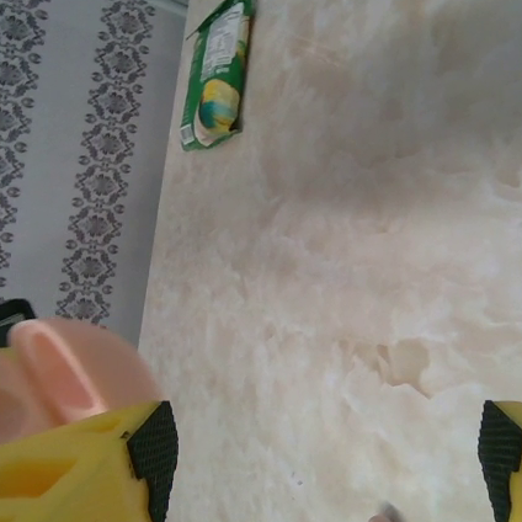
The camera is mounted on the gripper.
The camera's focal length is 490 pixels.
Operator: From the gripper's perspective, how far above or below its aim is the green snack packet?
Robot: up by 0.017 meters
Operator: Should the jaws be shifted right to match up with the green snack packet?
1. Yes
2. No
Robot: 2.
